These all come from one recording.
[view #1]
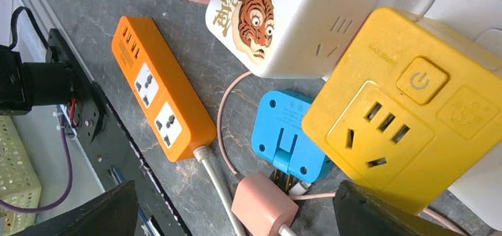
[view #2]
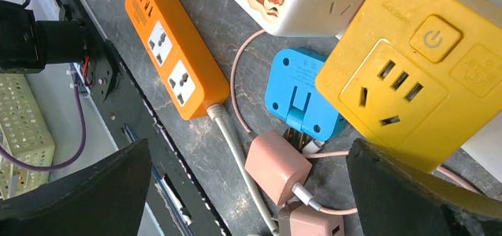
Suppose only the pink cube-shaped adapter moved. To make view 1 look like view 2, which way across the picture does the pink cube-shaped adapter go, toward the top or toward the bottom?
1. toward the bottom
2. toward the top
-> 2
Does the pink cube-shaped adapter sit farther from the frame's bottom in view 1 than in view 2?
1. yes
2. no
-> 2
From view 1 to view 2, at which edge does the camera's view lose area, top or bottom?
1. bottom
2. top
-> 2
